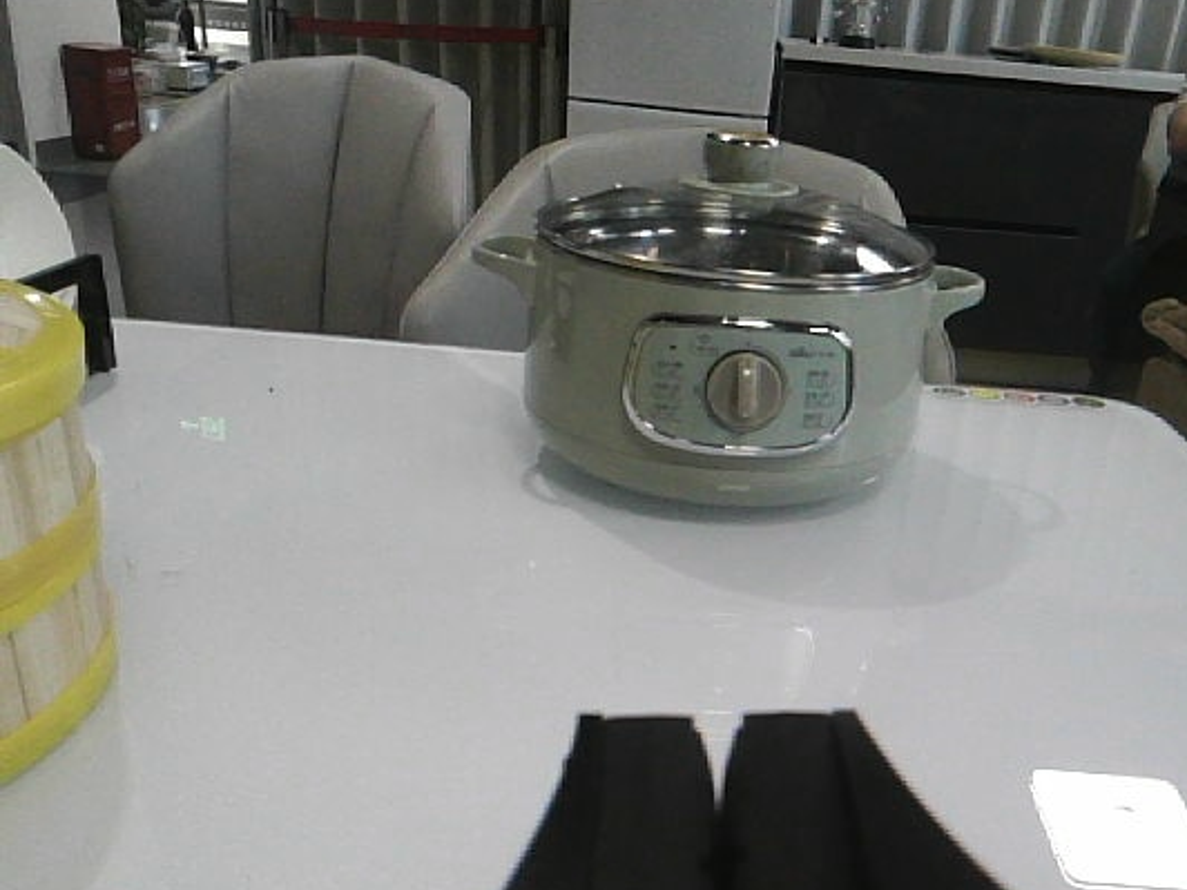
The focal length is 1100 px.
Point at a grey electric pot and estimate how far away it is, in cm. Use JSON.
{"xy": [730, 329], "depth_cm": 56.0}
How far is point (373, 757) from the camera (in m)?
0.409
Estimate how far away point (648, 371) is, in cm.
57.2
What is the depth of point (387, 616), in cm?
50.0
